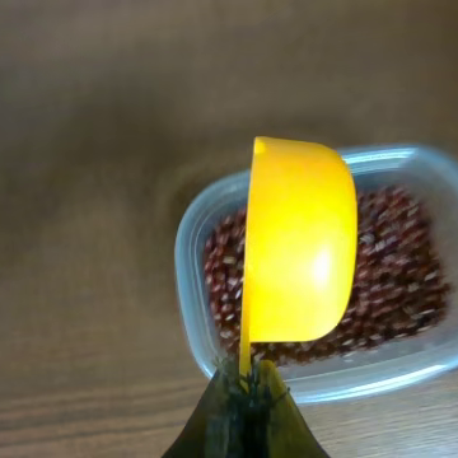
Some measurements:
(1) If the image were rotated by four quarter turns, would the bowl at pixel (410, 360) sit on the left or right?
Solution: right
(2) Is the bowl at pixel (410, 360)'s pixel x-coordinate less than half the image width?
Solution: no
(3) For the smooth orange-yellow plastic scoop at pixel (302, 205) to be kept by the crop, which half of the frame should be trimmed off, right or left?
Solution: left
